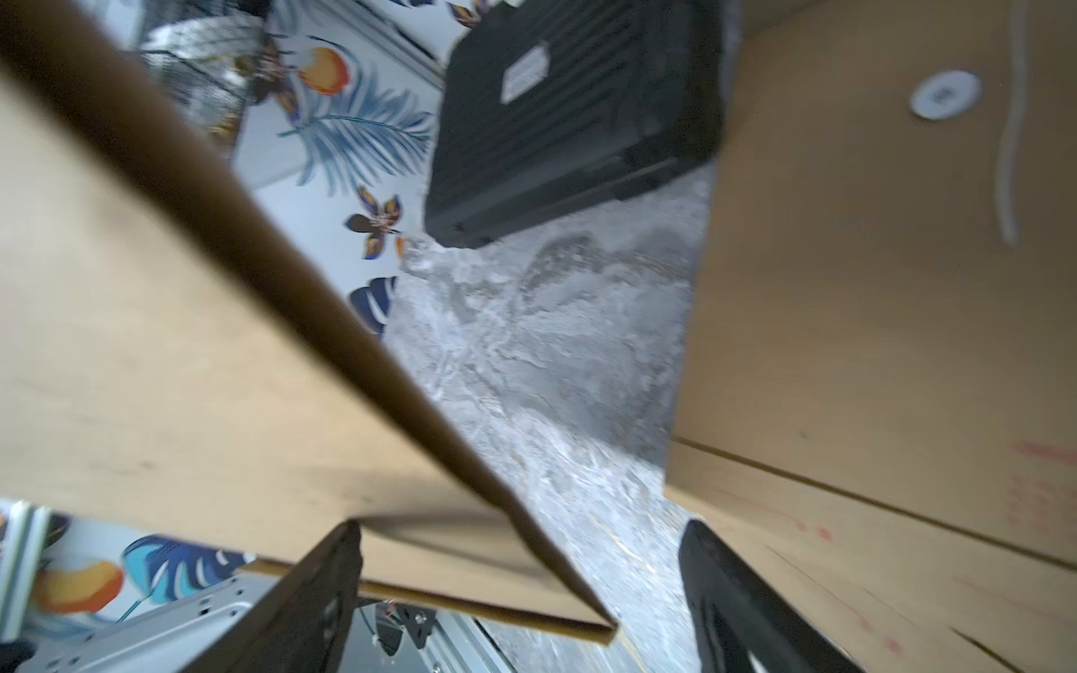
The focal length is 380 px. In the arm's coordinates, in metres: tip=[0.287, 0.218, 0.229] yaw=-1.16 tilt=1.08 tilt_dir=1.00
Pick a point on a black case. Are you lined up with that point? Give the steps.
Black case: pixel (615, 124)
Where the gripper would land if lowered straight down: (772, 508)
Error right in the image ≈ -0.034 m
Error up in the image ≈ 0.255 m
Image right, in the arm's axes = (cos(yaw), sin(yaw)) = (cos(-1.16), sin(-1.16)) = (0.399, -0.917)
Image up, in the arm's axes = (-sin(yaw), cos(yaw)) = (0.917, 0.399)
Move = error right · image right + error up · image up = -0.034 · (0.399, -0.917) + 0.255 · (0.917, 0.399) = (0.220, 0.133) m
New position = tip + move = (0.287, 0.218) + (0.220, 0.133) = (0.507, 0.351) m
Distance to move = √(0.220² + 0.133²) = 0.257 m
Lined up (within 0.02 m)? 0.257 ≥ 0.02, so no
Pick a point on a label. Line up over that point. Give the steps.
Label: pixel (529, 71)
Where the gripper would land if lowered straight down: (772, 508)
Error right in the image ≈ -0.120 m
Error up in the image ≈ 0.384 m
Image right, in the arm's axes = (cos(yaw), sin(yaw)) = (cos(-1.16), sin(-1.16)) = (0.399, -0.917)
Image up, in the arm's axes = (-sin(yaw), cos(yaw)) = (0.917, 0.399)
Move = error right · image right + error up · image up = -0.120 · (0.399, -0.917) + 0.384 · (0.917, 0.399) = (0.304, 0.263) m
New position = tip + move = (0.287, 0.218) + (0.304, 0.263) = (0.591, 0.481) m
Distance to move = √(0.304² + 0.263²) = 0.402 m
Lined up already (within 0.02 m)? 0.402 ≥ 0.02, so no
